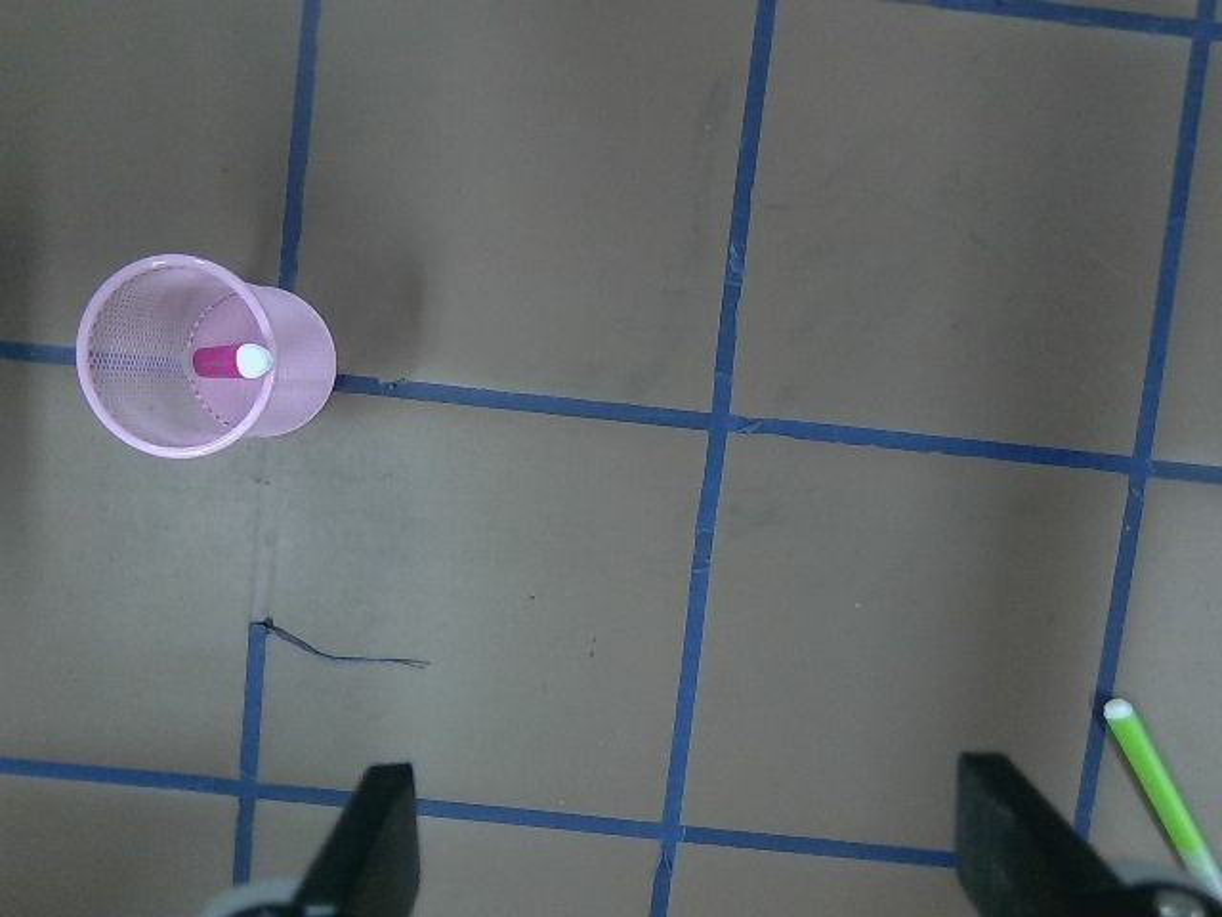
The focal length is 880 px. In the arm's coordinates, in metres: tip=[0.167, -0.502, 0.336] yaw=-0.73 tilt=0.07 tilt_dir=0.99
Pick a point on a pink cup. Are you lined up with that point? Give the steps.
Pink cup: pixel (167, 306)
Where the gripper would land: (645, 546)
Gap right in the picture ≈ -0.236 m
Gap up in the picture ≈ 0.131 m
Picture right, in the arm's axes = (cos(yaw), sin(yaw)) = (cos(-0.73), sin(-0.73)) = (0.745, -0.667)
Picture up, in the arm's axes = (-sin(yaw), cos(yaw)) = (0.667, 0.745)
Move = gap right · picture right + gap up · picture up = -0.236 · (0.745, -0.667) + 0.131 · (0.667, 0.745) = (-0.088, 0.255) m
New position = tip + move = (0.167, -0.502) + (-0.088, 0.255) = (0.079, -0.247) m
Length of the move = √((-0.088)² + 0.255²) = 0.270 m
Lined up (within 0.02 m)? 0.270 ≥ 0.02, so no
